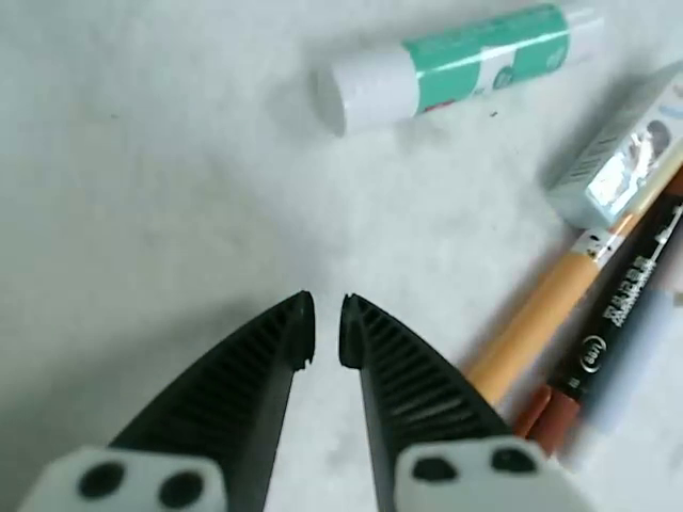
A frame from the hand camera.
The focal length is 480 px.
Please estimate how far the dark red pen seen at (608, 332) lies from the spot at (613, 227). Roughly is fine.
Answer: around 4 centimetres
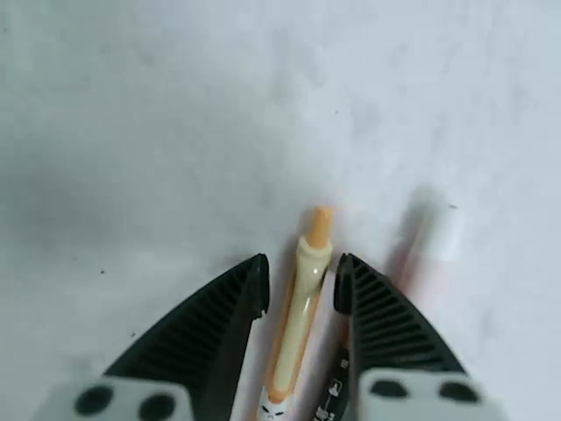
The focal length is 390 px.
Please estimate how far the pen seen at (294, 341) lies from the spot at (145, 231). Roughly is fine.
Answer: around 6 centimetres
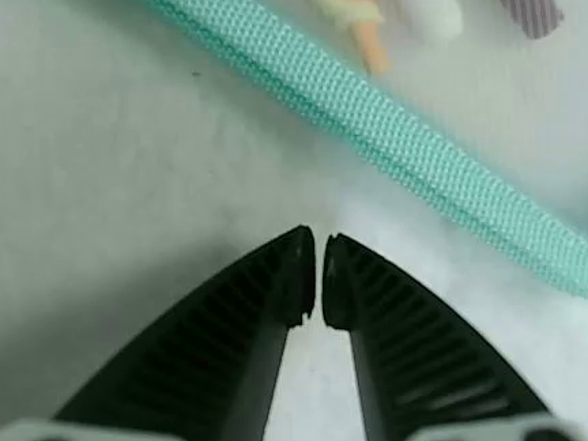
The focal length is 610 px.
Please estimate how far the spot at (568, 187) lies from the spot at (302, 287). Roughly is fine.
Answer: around 7 centimetres
